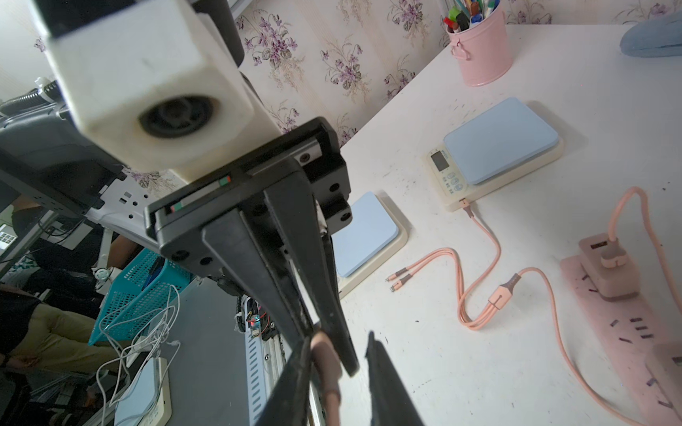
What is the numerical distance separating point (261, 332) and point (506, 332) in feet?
1.346

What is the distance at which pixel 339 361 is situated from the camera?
0.100 metres

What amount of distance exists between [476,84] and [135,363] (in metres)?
1.119

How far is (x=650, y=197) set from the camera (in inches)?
11.71

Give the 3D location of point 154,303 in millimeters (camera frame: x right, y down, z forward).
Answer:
(-595, 269, 843)

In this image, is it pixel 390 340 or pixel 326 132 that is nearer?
pixel 326 132

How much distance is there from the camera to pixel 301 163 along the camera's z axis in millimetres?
140

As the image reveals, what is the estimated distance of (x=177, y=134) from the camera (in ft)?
0.260

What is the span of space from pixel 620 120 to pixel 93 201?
27.72 inches

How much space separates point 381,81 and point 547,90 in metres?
0.422

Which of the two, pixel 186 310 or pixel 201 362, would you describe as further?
pixel 186 310

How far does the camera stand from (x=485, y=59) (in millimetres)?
506

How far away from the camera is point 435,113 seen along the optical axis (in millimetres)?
585

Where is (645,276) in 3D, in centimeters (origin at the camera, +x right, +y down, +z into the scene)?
(29.7, 5.7, 26.8)

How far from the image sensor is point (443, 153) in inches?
19.02

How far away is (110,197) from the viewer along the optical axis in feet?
1.181

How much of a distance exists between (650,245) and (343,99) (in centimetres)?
65.4

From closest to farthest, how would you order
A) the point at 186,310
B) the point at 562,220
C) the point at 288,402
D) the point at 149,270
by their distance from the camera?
the point at 288,402 < the point at 562,220 < the point at 186,310 < the point at 149,270

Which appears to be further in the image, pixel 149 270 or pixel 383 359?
pixel 149 270

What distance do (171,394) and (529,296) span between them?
732 mm

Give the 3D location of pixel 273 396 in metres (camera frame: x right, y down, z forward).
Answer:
(-0.018, 0.044, 0.070)

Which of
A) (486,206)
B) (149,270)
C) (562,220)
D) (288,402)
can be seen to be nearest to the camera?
(288,402)

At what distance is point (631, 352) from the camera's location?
0.229 metres
